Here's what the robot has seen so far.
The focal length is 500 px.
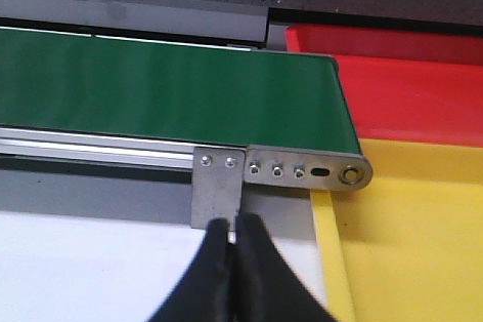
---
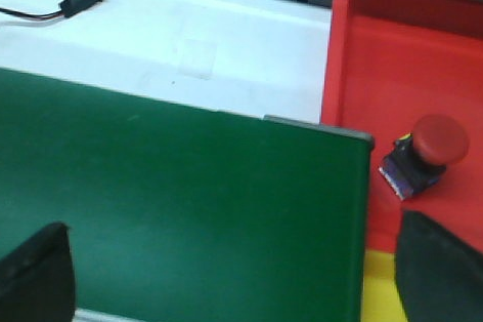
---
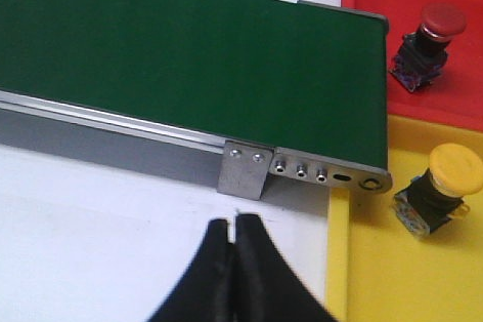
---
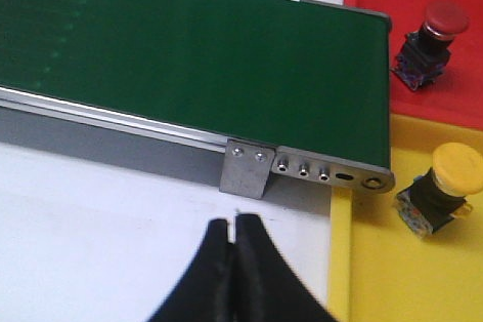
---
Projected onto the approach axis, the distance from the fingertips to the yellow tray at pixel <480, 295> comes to 19 cm.
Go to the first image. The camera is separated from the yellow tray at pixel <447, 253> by 34 cm.
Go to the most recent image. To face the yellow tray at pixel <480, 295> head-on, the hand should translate 17 cm right and 17 cm down.
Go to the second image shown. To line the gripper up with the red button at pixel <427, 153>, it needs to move 13 cm right.
